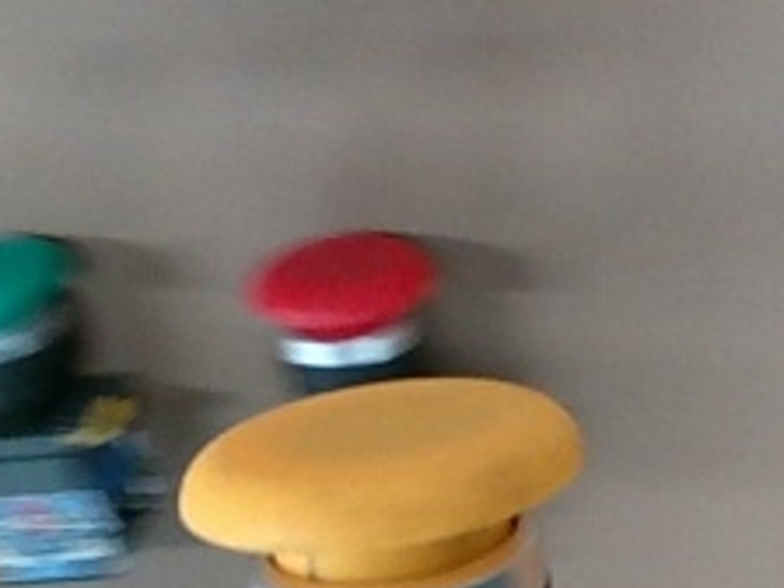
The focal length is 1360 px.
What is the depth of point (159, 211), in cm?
31.0
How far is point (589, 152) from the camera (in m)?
0.289
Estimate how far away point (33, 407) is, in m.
0.310
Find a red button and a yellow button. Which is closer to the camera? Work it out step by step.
Red button: at (344, 281), depth ≈ 28.4 cm
Yellow button: at (393, 481), depth ≈ 12.4 cm
Comparison: 12.4 < 28.4
Closer to the camera: yellow button
